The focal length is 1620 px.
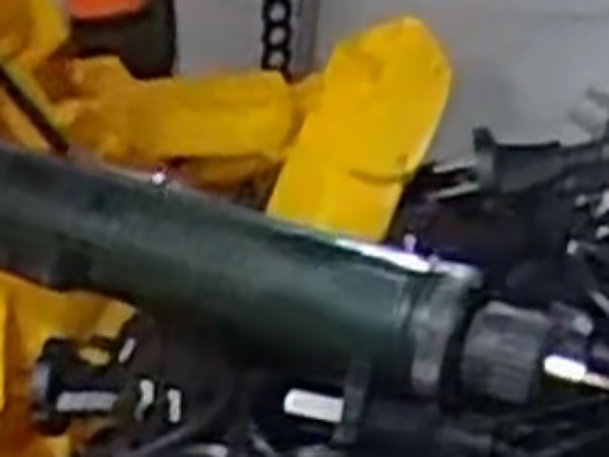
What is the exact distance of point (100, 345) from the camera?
1.872ft

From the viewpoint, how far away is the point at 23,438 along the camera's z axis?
1.901 feet

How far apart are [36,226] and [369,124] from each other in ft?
0.605

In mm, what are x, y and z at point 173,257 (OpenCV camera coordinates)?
(-44, 10, 549)

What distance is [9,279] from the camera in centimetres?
57.4

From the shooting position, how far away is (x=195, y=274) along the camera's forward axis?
547 mm

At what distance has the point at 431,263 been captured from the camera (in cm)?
52.8

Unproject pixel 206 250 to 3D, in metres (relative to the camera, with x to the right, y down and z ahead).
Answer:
(-0.033, 0.007, 0.543)

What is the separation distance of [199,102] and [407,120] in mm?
93

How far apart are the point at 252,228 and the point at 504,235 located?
10.6cm

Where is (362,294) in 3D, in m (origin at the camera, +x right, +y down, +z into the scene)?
(0.019, 0.022, 0.530)

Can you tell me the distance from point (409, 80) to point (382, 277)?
0.163m

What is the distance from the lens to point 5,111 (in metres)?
0.698

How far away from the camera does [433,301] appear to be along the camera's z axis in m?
0.514

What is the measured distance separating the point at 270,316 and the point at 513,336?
0.280 ft

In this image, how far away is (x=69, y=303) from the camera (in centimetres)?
56.9

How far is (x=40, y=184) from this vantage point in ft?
1.852

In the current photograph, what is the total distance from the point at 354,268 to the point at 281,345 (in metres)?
0.041
